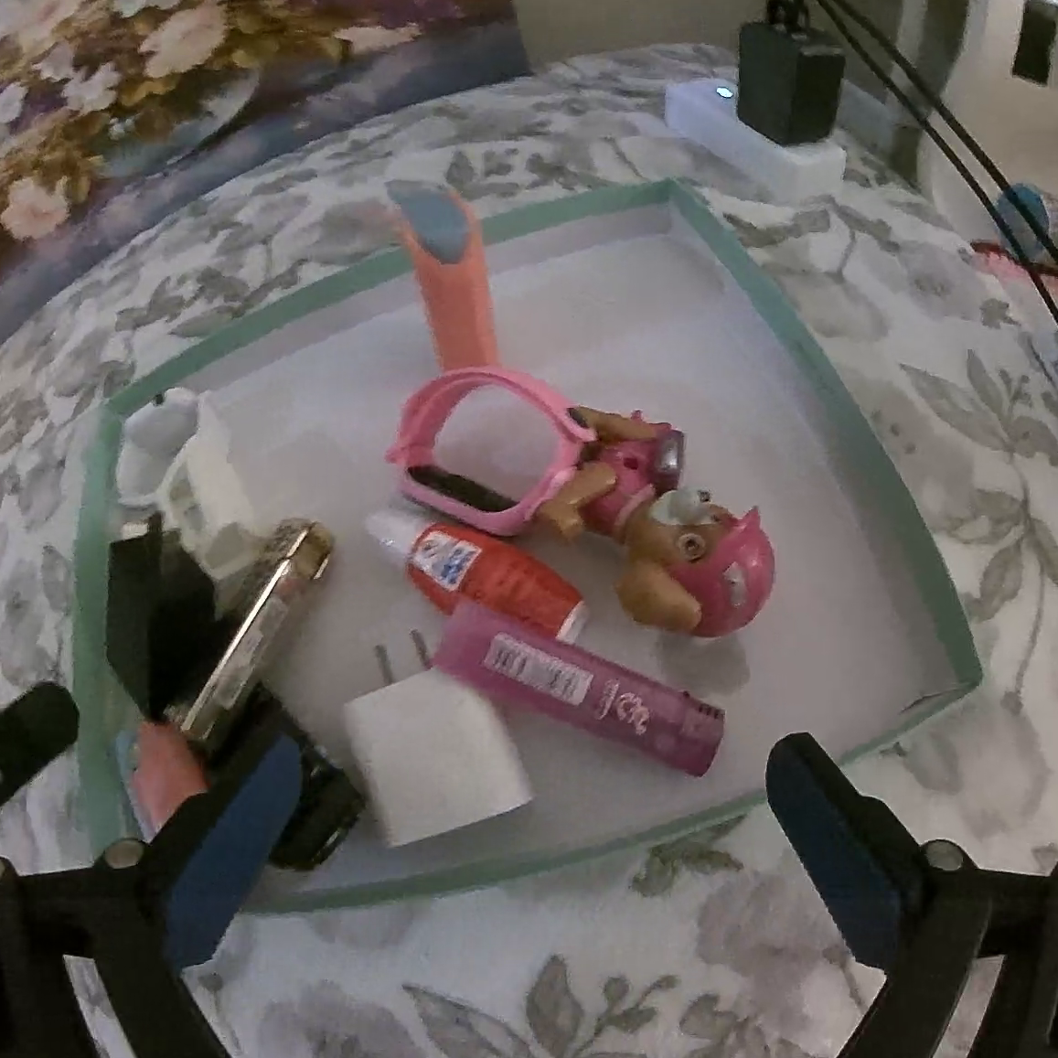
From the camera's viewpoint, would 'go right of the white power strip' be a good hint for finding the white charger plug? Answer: no
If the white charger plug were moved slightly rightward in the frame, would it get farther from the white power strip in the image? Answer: no
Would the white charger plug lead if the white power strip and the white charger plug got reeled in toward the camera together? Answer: yes
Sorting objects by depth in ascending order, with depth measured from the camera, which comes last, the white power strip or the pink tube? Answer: the white power strip
